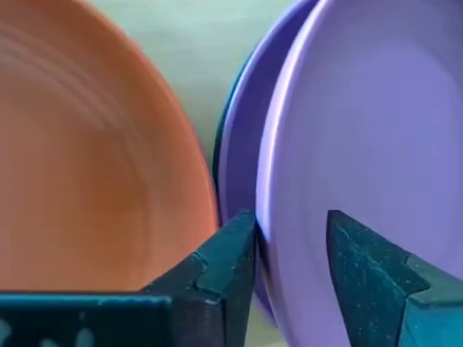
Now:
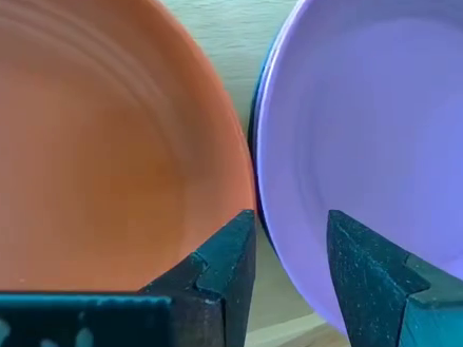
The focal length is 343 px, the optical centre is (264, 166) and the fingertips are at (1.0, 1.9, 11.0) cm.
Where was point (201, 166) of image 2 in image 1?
[166, 189]
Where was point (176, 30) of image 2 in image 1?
[140, 58]
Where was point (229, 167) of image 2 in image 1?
[192, 191]
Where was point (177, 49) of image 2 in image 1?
[142, 77]
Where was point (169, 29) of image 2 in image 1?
[133, 58]
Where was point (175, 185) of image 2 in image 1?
[141, 208]
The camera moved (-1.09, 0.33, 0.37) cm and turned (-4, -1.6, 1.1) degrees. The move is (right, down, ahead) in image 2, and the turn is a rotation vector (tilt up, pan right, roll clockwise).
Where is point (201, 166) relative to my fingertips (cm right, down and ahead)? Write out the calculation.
Match in image 1: (166, 189)
Lens distortion: small
Without the rotation = (166, 189) rotated by (4, 1.6, -1.1) degrees = (177, 167)
Disparity in x = 177 − 201 = -24 px
Pixels from centre = 177 − 264 = -87 px
Depth = (focal length × move right − pixels from centre × move ahead) / disparity = (343 × (-1.09) − (-87) × 0.37) / (-24) = (-373.87 − (-32.19)) / (-24) = -341.68 / (-24) = 14.2 cm
Right of the camera = (x − centre x) × depth / focal length = (201 − 264) × 14.2 / 343 = -2.6 cm
Down from the camera = (y − centre y) × depth / focal length = (166 − 166) × 14.2 / 343 = 0.0 cm
Offset = (right, down, depth) − fingertips = (-2.6, 0.0, 14.2) − (1.0, 1.9, 11.0) = (-3.6, -1.9, 3.2) cm
Between the fingers? no
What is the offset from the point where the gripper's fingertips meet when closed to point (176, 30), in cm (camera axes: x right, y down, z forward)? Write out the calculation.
Match in image 1: (140, 58)
Lens distortion: small
Without the rotation = (140, 58) rotated by (4, 1.6, -1.1) degrees = (146, 35)
Disparity in x = 146 − 176 = -30 px
Pixels from centre = 146 − 264 = -118 px
Depth = (focal length × move right − pixels from centre × move ahead) / disparity = (343 × (-1.09) − (-118) × 0.37) / (-30) = (-373.87 − (-43.66)) / (-30) = -330.21 / (-30) = 11.0 cm
Right of the camera = (x − centre x) × depth / focal length = (176 − 264) × 11.0 / 343 = -2.8 cm
Down from the camera = (y − centre y) × depth / focal length = (30 − 166) × 11.0 / 343 = -4.4 cm
Offset = (right, down, depth) − fingertips = (-2.8, -4.4, 11.0) − (1.0, 1.9, 11.0) = (-3.8, -6.3, 0.0) cm
Between the fingers? no
